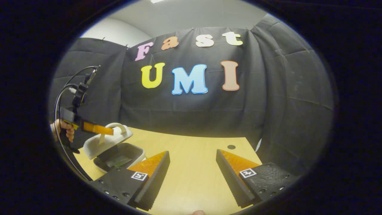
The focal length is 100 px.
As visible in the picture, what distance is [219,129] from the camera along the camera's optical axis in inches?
30.52

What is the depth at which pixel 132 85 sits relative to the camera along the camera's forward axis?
982 millimetres

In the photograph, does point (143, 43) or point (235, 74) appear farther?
point (143, 43)

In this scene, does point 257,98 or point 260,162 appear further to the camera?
point 257,98

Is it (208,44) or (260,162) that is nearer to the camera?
(260,162)

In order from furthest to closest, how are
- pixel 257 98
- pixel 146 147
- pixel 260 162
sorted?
pixel 257 98 → pixel 146 147 → pixel 260 162

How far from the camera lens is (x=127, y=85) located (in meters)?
1.003

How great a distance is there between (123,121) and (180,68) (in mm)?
1066

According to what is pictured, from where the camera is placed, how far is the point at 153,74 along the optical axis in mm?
908

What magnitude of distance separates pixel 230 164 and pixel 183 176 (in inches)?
14.01

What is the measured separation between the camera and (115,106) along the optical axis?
0.948 metres

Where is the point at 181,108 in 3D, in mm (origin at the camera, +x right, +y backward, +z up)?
(-94, -847, 14)

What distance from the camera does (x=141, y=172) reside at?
7.2 cm

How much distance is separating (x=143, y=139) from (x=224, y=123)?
2.226ft

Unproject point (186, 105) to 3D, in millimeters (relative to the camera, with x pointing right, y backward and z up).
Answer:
(-45, -832, 43)

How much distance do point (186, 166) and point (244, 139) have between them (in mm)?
476

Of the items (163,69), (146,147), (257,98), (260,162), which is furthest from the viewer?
(163,69)

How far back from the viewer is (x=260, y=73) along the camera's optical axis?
0.623 meters

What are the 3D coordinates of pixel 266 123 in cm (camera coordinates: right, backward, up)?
(64.1, -61.8, -13.0)

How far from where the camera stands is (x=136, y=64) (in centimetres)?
96.8

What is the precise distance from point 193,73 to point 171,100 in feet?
1.098

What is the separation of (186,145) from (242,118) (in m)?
0.504

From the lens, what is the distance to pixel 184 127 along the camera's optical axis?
85.2 centimetres
